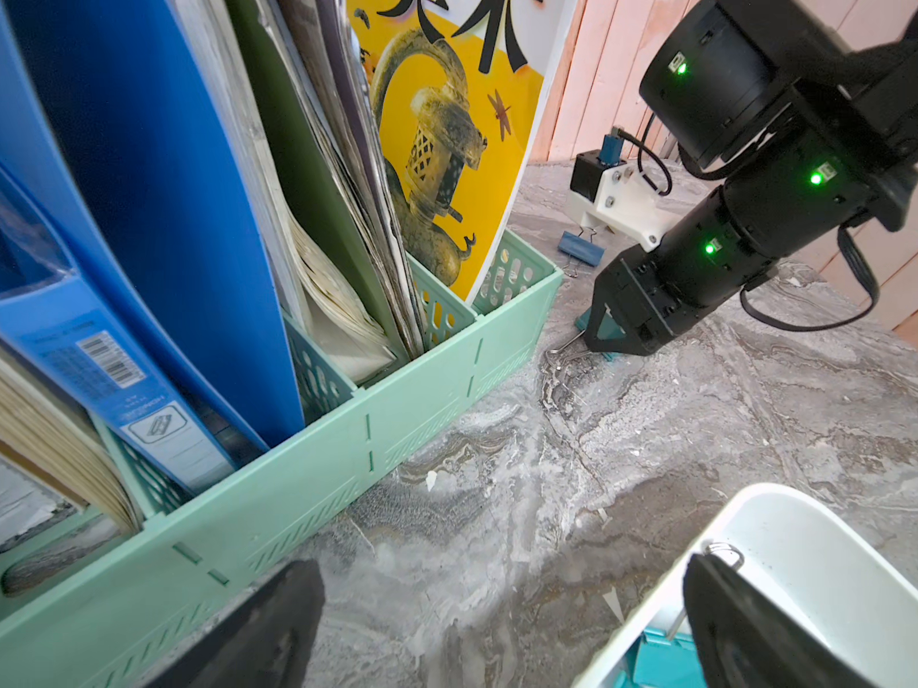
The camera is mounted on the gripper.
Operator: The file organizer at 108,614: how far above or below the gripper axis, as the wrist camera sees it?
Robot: 0.048 metres down in the wrist view.
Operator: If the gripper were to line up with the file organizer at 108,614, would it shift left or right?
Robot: Left, that's it.
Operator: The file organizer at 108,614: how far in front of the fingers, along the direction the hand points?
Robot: Something like 0.018 metres.
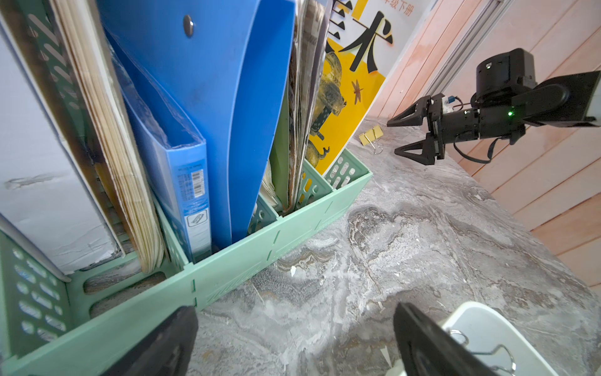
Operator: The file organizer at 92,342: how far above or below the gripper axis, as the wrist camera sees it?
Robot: 0.035 metres down in the wrist view.
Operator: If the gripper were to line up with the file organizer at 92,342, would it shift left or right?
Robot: Left, that's it.
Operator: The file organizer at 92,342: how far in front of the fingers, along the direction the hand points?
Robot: Something like 0.007 metres.
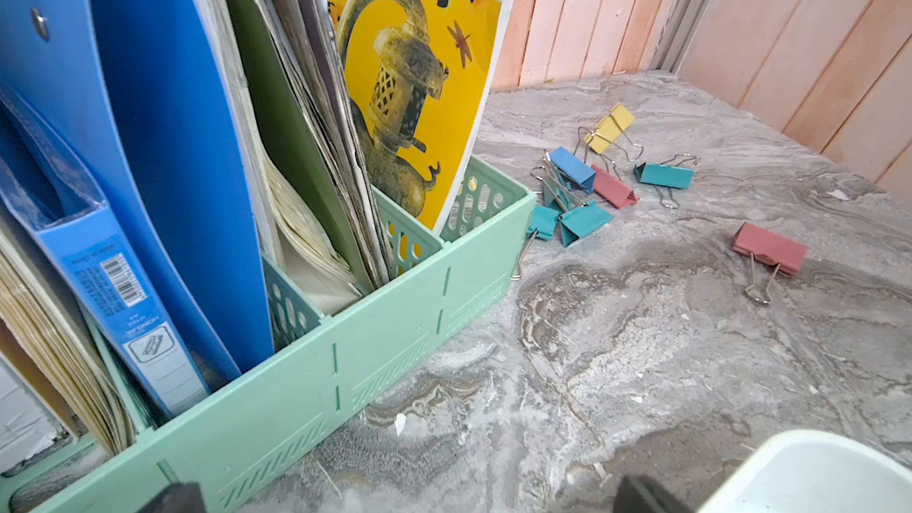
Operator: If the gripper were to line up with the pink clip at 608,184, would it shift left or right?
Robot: Right, that's it.
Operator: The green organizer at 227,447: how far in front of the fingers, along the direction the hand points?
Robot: Something like 0.070 metres.
